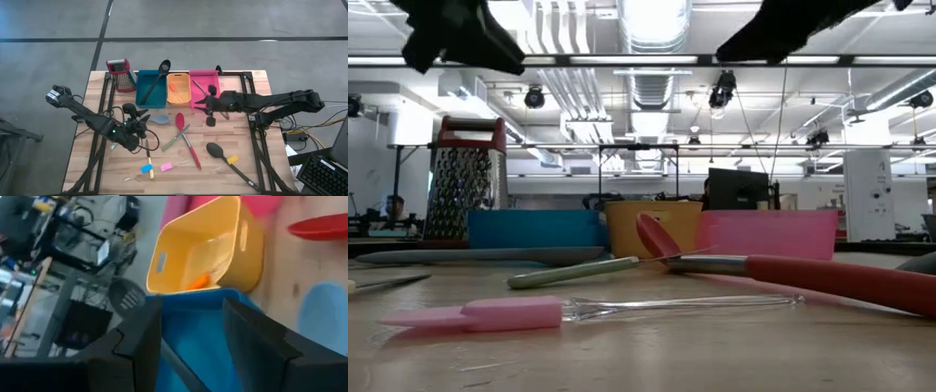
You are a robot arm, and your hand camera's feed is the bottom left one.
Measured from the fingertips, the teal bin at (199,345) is 12.4 inches away.
